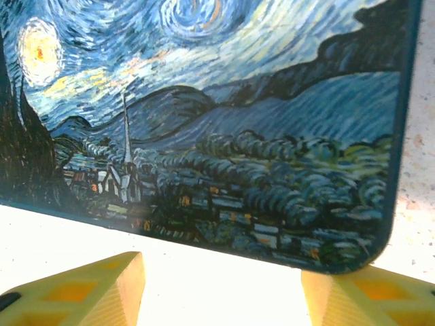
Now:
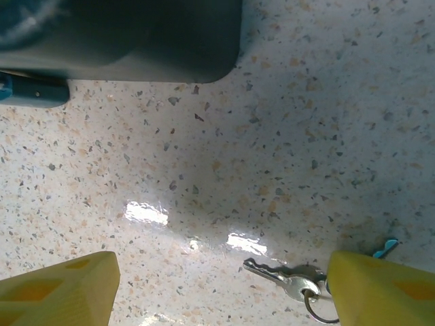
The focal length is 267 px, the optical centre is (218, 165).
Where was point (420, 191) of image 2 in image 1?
out of view
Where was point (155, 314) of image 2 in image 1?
out of view
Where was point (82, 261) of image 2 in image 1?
on the gripper
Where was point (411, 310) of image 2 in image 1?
on the gripper
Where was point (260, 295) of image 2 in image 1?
out of view
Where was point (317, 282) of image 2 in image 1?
out of view
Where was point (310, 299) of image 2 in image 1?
out of view
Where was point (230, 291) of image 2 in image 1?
out of view
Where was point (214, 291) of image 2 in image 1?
out of view
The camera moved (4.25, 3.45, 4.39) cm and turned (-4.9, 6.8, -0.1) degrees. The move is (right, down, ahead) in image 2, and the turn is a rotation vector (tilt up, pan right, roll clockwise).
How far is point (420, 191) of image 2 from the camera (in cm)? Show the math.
Match in image 1: out of view, so can't triangulate
Depth by eye ≈ 8.7 cm
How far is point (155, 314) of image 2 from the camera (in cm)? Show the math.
Match in image 1: out of view, so can't triangulate
Depth by eye ≈ 12.7 cm
